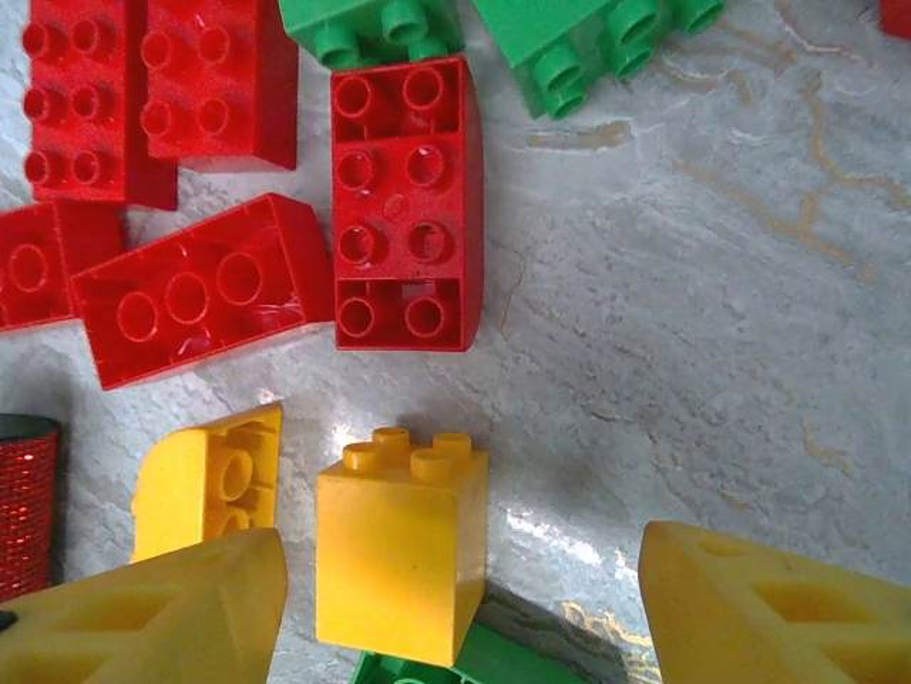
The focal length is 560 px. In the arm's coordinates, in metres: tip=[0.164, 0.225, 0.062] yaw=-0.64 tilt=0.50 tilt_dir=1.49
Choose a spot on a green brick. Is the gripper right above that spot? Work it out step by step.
Green brick: at (349, 34)
Spot straight below the gripper: (516, 477)
Error right in the image ~ -0.027 m
Error up in the image ~ 0.100 m
Image right, in the arm's axes = (cos(yaw), sin(yaw)) = (cos(-0.64), sin(-0.64)) = (0.802, -0.597)
Image up, in the arm's axes = (-sin(yaw), cos(yaw)) = (0.597, 0.802)
Move = error right * image right + error up * image up = -0.027 * (0.802, -0.597) + 0.100 * (0.597, 0.802) = (0.038, 0.096) m
New position = tip + move = (0.164, 0.225) + (0.038, 0.096) = (0.202, 0.321) m
Distance to move = sqrt(0.038**2 + 0.096**2) = 0.103 m
Lined up (within 0.02 m)? 0.103 >= 0.02, so no
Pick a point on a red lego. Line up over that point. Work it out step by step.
Red lego: at (406, 121)
Spot straight below the gripper: (516, 477)
Error right in the image ~ -0.020 m
Error up in the image ~ 0.085 m
Image right, in the arm's axes = (cos(yaw), sin(yaw)) = (cos(-0.64), sin(-0.64)) = (0.802, -0.597)
Image up, in the arm's axes = (-sin(yaw), cos(yaw)) = (0.597, 0.802)
Move = error right * image right + error up * image up = -0.020 * (0.802, -0.597) + 0.085 * (0.597, 0.802) = (0.035, 0.080) m
New position = tip + move = (0.164, 0.225) + (0.035, 0.080) = (0.199, 0.305) m
Distance to move = sqrt(0.035**2 + 0.080**2) = 0.087 m
Lined up to begin with (within 0.02 m)? 0.087 >= 0.02, so no
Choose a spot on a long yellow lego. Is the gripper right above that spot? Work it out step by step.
Long yellow lego: at (207, 480)
Spot straight below the gripper: (516, 477)
Error right in the image ~ -0.067 m
Error up in the image ~ 0.004 m
Image right, in the arm's axes = (cos(yaw), sin(yaw)) = (cos(-0.64), sin(-0.64)) = (0.802, -0.597)
Image up, in the arm's axes = (-sin(yaw), cos(yaw)) = (0.597, 0.802)
Move = error right * image right + error up * image up = -0.067 * (0.802, -0.597) + 0.004 * (0.597, 0.802) = (-0.051, 0.043) m
New position = tip + move = (0.164, 0.225) + (-0.051, 0.043) = (0.113, 0.268) m
Distance to move = sqrt((-0.051)**2 + 0.043**2) = 0.067 m
Lined up (within 0.02 m)? 0.067 >= 0.02, so no
